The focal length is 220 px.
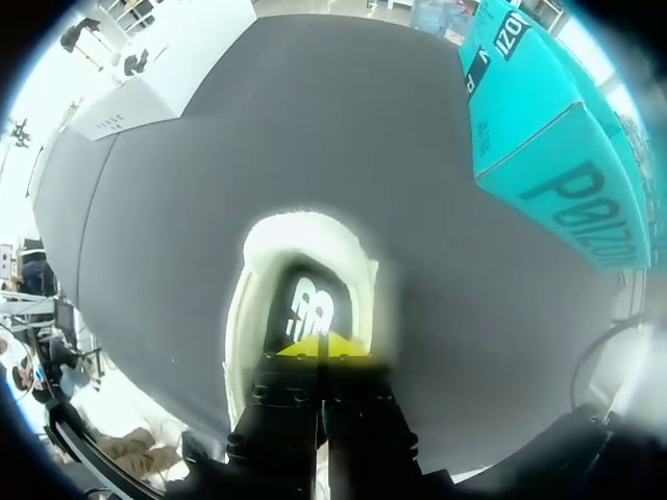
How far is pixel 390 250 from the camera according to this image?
0.608 ft

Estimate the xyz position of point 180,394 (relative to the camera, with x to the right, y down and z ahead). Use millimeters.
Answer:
(-184, 178, 187)

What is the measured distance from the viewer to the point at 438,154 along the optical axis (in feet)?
0.62

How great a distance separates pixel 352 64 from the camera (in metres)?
0.20

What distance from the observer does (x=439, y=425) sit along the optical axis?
0.556ft

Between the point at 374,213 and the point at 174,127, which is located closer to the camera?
the point at 374,213

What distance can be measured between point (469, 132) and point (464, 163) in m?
0.05

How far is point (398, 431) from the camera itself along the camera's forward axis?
4.8 centimetres

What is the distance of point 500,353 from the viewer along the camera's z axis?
171mm

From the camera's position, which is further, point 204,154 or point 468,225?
point 204,154

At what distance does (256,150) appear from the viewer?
199mm

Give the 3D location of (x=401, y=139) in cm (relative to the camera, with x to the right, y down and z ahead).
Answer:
(7.5, -11.4, 19.1)

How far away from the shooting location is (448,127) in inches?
7.45

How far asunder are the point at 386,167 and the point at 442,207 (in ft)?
0.21

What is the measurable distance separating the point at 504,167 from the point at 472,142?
6.9 centimetres

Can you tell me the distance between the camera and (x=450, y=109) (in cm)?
19.0

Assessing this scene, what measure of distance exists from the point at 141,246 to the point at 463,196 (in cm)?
37.1

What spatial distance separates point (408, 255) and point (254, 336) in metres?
0.14

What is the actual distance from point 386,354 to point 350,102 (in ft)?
0.84

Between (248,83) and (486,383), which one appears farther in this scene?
(248,83)

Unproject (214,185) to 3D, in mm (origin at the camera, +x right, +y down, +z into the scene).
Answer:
(-117, -69, 199)
